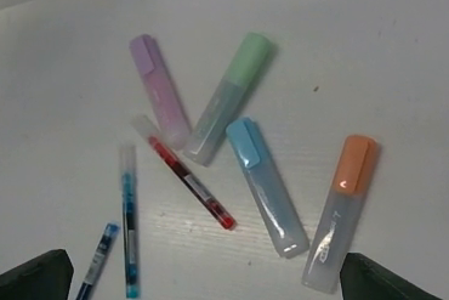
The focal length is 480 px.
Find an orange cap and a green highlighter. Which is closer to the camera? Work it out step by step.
Orange cap: pixel (361, 150), depth ~ 34.1 cm
Green highlighter: pixel (253, 54), depth ~ 38.9 cm
Comparison: 34.1 < 38.9
Closer to the camera: orange cap
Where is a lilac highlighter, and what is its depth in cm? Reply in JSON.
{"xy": [166, 105], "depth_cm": 41.8}
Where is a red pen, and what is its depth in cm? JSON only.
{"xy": [142, 123], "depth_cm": 43.9}
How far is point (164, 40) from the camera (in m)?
0.445
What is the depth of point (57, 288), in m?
0.141
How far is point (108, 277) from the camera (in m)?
0.429
